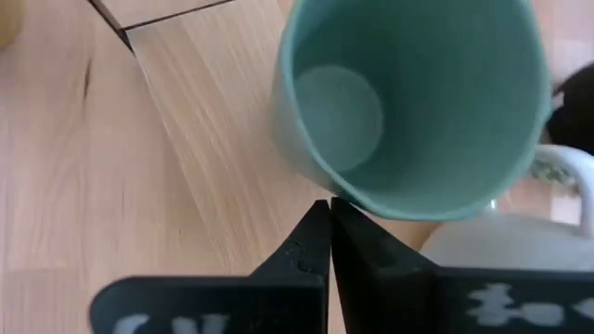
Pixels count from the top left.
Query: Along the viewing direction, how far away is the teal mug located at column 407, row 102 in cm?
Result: About 14.6 cm.
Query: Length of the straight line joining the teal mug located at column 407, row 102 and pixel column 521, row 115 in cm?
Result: About 5.4 cm.
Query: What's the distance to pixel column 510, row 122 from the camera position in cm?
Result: About 10.1 cm.
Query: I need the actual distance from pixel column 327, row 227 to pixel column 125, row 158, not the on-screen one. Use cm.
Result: About 17.7 cm.
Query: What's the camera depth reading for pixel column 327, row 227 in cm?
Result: About 8.1 cm.
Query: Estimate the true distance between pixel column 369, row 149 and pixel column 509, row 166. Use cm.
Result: About 7.8 cm.
